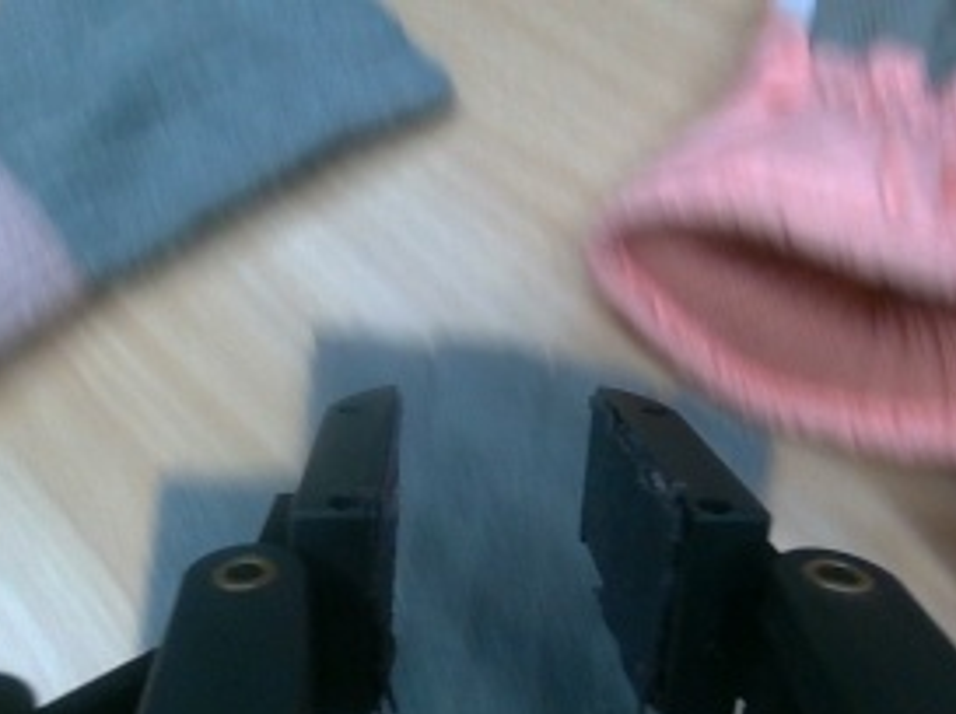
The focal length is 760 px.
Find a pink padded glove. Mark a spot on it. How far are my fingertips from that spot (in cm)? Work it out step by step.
Where the fingertips would meet: pixel (478, 477), depth ≈ 11.2 cm
Pink padded glove: pixel (877, 253), depth ≈ 12.0 cm
Forward = object depth - fingertip depth = 12.0 - 11.2 = 0.8 cm
Right of the fingertips ≈ 6.4 cm
Down from the fingertips ≈ -3.5 cm
Total distance = √(forward² + right² + down²) = √(0.8² + 6.4² + (-3.5)²) = 7.3 cm
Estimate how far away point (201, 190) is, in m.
0.171
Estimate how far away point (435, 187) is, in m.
0.185
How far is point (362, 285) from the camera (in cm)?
17.4
